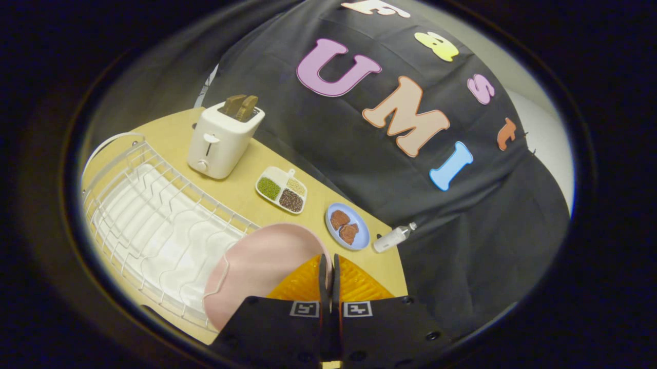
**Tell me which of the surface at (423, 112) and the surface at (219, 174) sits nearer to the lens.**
surface at (219, 174)

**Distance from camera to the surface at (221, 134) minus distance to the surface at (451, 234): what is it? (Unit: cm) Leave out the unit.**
-57.7

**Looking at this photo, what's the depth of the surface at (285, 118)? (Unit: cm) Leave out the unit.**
67.5

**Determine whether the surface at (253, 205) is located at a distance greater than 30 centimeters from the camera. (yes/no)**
yes

